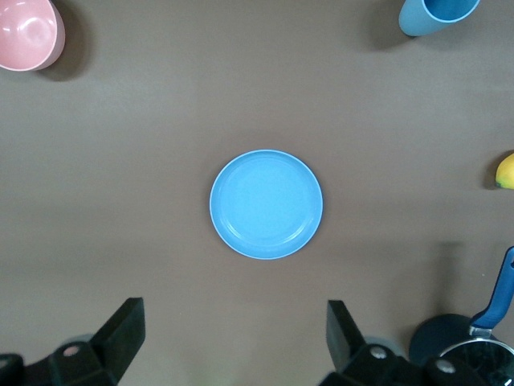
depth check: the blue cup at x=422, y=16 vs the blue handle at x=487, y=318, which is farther The blue handle is more distant.
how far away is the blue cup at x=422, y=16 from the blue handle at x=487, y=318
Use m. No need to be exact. 0.49 m
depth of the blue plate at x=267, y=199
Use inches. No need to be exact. About 22 in.
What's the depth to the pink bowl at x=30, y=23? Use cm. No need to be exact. The depth is 52 cm.
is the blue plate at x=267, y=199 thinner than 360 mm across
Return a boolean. True
